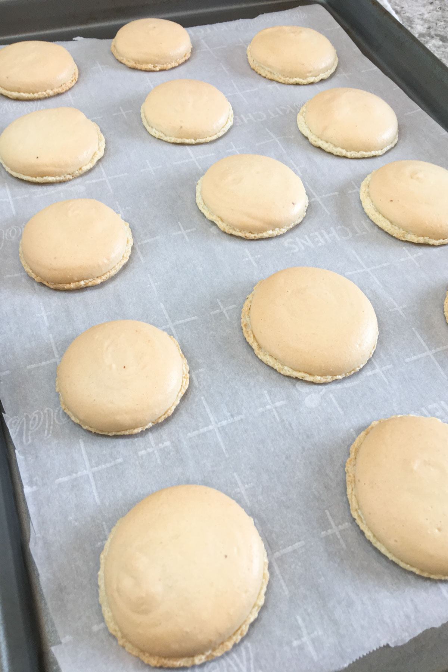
Of the beige macaron near (183, 576) and the surface at (36, 348), the one with the larger depth is the surface at (36, 348).
The straight-line distance between the beige macaron near (183, 576) and the surface at (216, 311) is 8.6 centimeters.
The surface at (277, 428) appears at a camera distance of 20.4 centimeters.
From the lens, the surface at (429, 538) is about 18.1 centimeters away.
The surface at (216, 311) is at a depth of 22.8 centimeters.
Going straight from the surface at (429, 538) to the surface at (277, 428) covers 4.9 centimeters.
